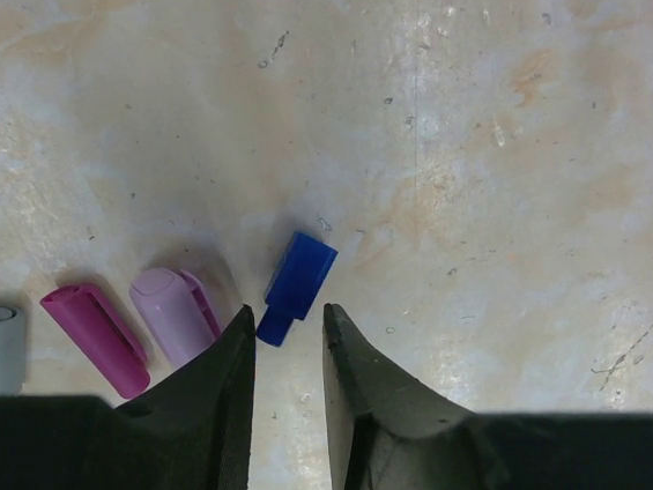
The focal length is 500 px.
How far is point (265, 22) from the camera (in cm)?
12.8
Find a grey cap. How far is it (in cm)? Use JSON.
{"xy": [0, 318], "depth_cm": 14.5}
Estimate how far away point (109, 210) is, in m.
0.144
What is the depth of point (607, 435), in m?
0.033
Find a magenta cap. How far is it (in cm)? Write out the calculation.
Location: (78, 306)
Edge pixels: (84, 352), (121, 319)
Apparent span = sqrt((121 - 84)^2 + (352 - 319)^2) = 50 px
True span ≈ 1.4 cm
Depth = focal length * true span / apparent span = 500 * 1.4 / 50 = 14.0 cm
